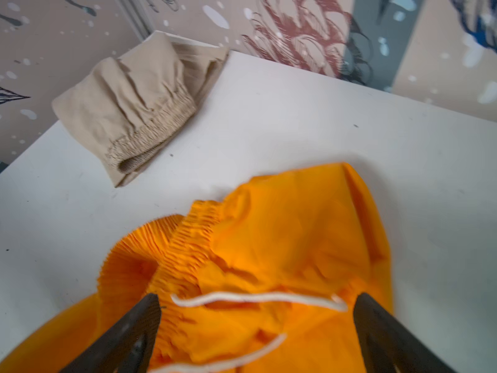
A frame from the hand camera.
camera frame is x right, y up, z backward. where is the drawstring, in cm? 0.0, -9.5, -18.3
